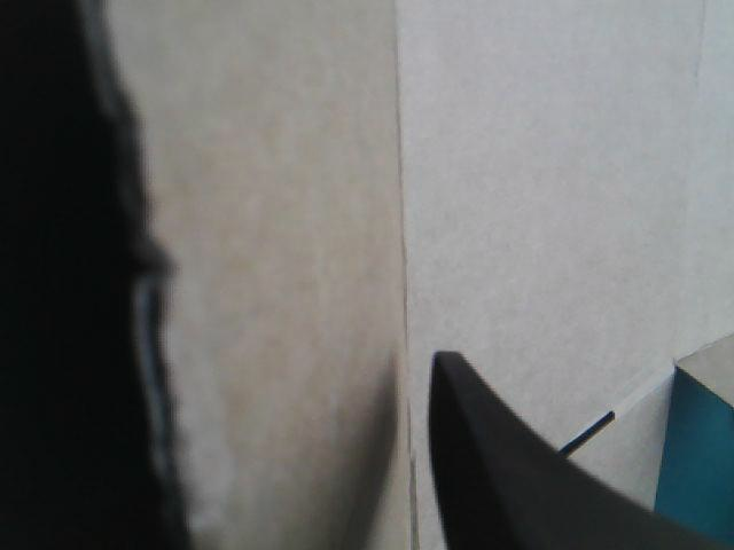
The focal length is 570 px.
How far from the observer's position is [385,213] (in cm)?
12.2

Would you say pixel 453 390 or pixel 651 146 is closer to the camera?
pixel 453 390

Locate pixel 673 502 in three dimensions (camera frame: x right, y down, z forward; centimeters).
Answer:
(15.7, 13.0, 29.0)

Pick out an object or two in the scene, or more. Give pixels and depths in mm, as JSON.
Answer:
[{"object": "box", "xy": [702, 447], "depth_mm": 277}]

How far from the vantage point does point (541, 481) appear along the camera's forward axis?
72 mm

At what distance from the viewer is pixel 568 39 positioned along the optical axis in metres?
0.157

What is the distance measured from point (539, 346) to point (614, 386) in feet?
0.211

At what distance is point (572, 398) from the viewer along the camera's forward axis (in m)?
0.208

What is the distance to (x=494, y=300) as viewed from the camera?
0.164 metres

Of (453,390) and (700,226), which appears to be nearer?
(453,390)

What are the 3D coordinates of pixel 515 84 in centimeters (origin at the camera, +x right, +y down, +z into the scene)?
(4.0, -4.2, 14.8)

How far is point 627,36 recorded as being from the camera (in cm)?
17.4

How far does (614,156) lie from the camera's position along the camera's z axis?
7.33 inches

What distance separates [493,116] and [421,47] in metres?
0.032

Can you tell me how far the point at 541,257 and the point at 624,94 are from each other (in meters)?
0.059

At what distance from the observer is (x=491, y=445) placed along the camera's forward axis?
0.268 ft

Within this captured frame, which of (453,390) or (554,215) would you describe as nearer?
(453,390)

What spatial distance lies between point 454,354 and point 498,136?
6.2 centimetres
